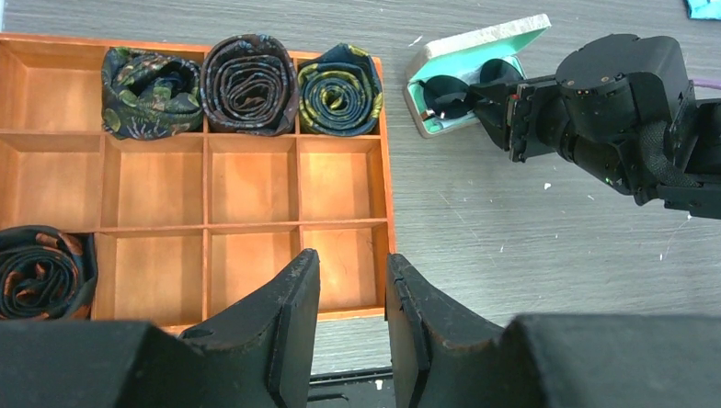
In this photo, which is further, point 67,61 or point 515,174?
point 515,174

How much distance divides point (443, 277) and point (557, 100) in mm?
210

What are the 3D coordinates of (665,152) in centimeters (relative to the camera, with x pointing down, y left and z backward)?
(-3.6, -21.2, -27.6)

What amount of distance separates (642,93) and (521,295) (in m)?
0.263

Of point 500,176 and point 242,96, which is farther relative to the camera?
point 500,176

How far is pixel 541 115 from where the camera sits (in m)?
0.377

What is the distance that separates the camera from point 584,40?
553 millimetres

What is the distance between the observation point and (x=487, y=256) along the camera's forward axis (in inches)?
17.84

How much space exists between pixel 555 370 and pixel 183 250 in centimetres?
39.0

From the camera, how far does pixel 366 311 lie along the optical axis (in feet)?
1.179

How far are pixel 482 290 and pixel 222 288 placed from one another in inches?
10.92

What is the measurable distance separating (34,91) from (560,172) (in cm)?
57.8

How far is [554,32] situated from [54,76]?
591mm

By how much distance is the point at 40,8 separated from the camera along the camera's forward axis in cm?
39.2

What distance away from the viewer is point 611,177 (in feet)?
1.027

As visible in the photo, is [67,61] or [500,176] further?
[500,176]

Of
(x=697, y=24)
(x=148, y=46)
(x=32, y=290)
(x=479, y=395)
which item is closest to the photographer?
(x=479, y=395)

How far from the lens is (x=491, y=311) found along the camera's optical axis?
441 millimetres

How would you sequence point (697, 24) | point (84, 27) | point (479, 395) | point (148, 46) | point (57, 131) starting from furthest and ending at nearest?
point (697, 24) > point (84, 27) > point (148, 46) > point (57, 131) > point (479, 395)

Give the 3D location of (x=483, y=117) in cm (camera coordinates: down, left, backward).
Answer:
(-9.5, -13.5, -43.8)

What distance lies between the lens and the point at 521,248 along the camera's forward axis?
466mm

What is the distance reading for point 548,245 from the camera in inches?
18.70

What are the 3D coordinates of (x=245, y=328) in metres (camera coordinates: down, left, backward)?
(0.024, 0.022, -0.075)
